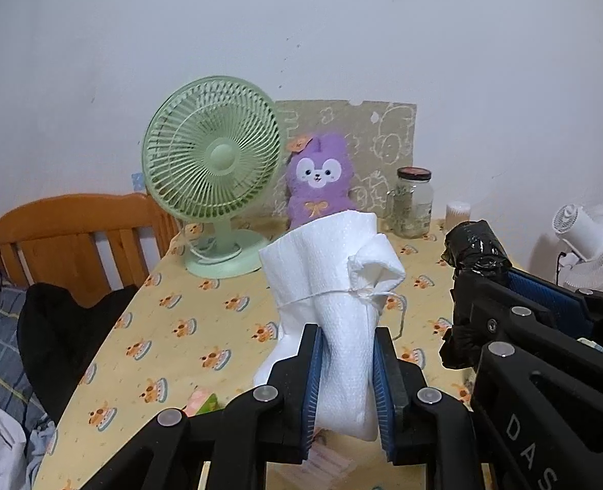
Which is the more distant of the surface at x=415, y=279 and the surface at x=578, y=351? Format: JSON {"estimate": "surface at x=415, y=279"}
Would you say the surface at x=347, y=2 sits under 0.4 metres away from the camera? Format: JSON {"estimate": false}
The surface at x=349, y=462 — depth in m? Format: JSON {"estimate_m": 0.229}
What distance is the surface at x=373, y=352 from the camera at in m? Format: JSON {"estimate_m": 0.104}
